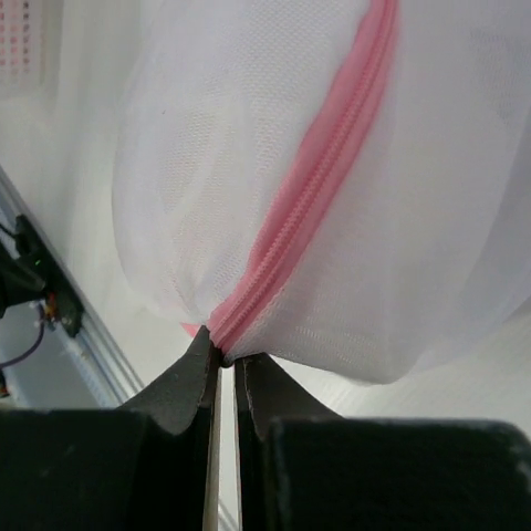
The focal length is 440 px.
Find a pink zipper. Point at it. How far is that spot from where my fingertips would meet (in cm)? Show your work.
Where the fingertips would meet: pixel (229, 328), depth ~ 14.9 cm
Pink zipper: pixel (316, 210), depth ~ 10.4 cm
Ahead = object depth - fingertip depth = 10.4 - 14.9 = -4.5 cm
Right of the fingertips ~ 2.2 cm
Down from the fingertips ~ -3.4 cm
Straight-line distance = sqrt(ahead**2 + right**2 + down**2) = sqrt((-4.5)**2 + 2.2**2 + (-3.4)**2) = 6.1 cm
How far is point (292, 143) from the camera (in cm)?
10.1
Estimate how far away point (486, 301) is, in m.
0.182
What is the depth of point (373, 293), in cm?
11.9
